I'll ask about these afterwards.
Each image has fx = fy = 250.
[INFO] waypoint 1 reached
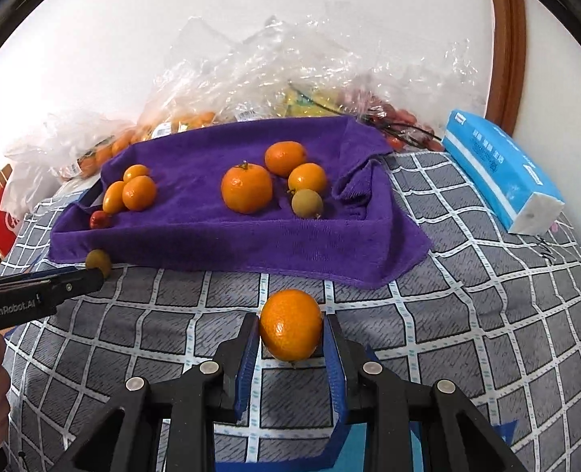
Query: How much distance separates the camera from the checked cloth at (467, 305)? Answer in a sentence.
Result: I'd say 11.9 cm.
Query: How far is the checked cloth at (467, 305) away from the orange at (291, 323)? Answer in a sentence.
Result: It comes to 10.9 cm.
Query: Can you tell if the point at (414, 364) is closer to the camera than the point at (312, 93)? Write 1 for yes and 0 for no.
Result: 1
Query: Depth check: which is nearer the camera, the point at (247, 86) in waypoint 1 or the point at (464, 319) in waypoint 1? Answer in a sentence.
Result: That's the point at (464, 319) in waypoint 1.
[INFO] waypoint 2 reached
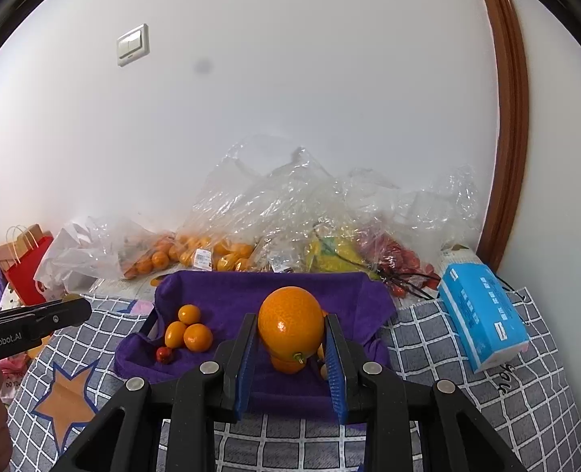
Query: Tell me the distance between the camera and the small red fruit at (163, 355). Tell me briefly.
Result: Roughly 27.4 cm.
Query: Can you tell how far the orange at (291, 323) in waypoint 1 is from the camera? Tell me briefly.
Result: 10.3 cm, roughly.
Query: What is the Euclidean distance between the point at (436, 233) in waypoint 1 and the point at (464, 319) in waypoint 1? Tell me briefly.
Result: Estimated: 8.4 cm.
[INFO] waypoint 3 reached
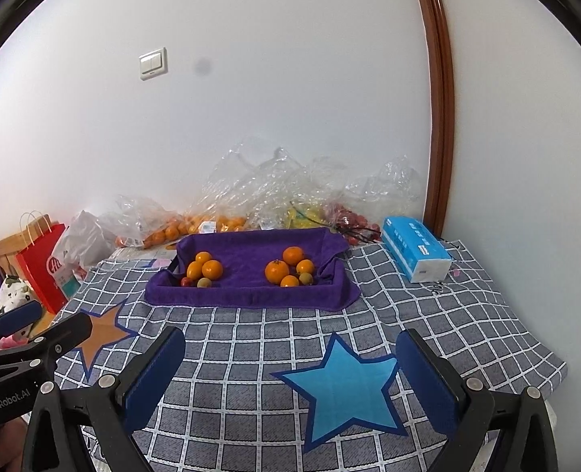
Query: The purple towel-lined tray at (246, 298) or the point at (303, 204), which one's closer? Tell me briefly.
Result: Going with the purple towel-lined tray at (246, 298).
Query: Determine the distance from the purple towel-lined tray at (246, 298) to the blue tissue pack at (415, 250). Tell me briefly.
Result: About 30.5 cm.
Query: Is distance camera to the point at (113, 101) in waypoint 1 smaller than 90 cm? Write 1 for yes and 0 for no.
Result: 1
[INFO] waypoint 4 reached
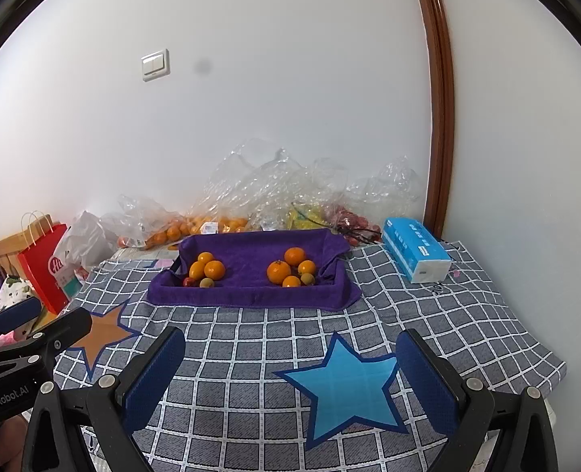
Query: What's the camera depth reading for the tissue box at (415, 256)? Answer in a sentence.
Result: The camera is 39.8 cm from the tissue box at (415, 256).
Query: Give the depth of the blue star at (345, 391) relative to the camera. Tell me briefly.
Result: About 24.7 cm.
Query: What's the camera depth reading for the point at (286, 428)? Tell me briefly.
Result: Around 21.2 cm.
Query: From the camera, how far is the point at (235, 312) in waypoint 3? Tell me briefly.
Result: Around 38.4 cm.
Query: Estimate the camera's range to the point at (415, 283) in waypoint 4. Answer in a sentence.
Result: That's 41.7 cm.
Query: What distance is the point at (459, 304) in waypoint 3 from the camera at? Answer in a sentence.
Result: The camera is 34.2 cm from the point at (459, 304) in waypoint 3.
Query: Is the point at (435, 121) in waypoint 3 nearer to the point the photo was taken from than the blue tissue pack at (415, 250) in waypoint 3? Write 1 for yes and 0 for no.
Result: 0
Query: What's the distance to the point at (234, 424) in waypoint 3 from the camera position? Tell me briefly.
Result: Depth: 21.4 cm.
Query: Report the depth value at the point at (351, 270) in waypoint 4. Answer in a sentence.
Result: The depth is 47.6 cm.
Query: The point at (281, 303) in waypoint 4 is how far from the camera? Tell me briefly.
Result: About 39.1 cm.
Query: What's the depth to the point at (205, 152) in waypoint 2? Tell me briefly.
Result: About 46.5 cm.
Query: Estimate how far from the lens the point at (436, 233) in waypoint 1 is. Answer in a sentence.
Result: I'd estimate 17.9 cm.
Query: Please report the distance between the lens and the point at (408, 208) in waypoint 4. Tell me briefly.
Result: Estimated at 68.4 cm.
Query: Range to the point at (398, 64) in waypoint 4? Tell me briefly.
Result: About 52.4 cm.
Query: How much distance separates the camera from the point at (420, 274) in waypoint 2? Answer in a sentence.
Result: That's 36.6 cm.
